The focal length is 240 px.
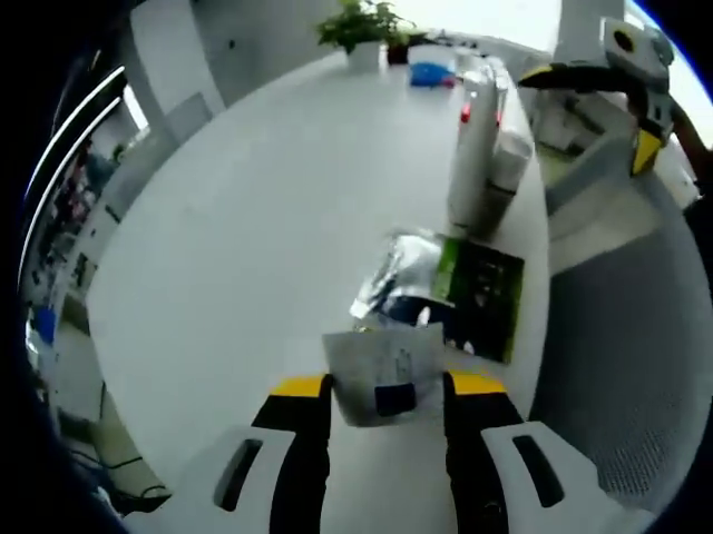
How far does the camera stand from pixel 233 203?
12.97 inches

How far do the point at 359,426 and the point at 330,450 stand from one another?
0.248 feet

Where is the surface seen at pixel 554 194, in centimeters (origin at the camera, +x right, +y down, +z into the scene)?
(26.5, -12.1, 27.2)

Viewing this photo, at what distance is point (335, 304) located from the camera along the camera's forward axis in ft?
0.751

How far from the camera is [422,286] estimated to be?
8.92 inches

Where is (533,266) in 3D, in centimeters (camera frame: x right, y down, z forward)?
(17.3, -0.9, 22.6)

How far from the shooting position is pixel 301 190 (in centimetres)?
31.7

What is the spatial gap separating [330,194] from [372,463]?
31.6 centimetres

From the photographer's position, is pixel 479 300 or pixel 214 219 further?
pixel 214 219

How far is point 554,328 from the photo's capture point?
8.00 inches

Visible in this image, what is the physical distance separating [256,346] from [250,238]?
15.0cm

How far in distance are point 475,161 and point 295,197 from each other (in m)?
0.250

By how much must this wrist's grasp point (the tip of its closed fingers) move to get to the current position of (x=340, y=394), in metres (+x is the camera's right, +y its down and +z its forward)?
(-0.021, 0.021, 0.002)

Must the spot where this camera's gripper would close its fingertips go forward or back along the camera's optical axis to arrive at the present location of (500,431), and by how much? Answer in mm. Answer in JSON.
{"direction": "back", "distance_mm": 71}

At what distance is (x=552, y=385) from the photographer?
17.0cm

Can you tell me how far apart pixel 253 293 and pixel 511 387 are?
28.7 cm

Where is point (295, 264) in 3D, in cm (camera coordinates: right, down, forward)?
(-9.5, -1.1, 25.7)

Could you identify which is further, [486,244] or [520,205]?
[520,205]

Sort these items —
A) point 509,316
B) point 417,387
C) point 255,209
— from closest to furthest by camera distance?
point 417,387 → point 509,316 → point 255,209

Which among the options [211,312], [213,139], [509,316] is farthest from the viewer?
[213,139]

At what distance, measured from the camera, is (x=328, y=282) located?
0.241 m

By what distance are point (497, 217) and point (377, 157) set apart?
0.218 m

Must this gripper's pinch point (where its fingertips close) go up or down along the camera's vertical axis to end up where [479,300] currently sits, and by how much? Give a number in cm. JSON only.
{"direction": "up", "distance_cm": 2.5}

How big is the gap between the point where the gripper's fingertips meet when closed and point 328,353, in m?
0.027

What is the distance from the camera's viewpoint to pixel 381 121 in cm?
40.1

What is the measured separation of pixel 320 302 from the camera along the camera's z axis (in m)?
0.232

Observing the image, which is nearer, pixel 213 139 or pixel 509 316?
pixel 509 316
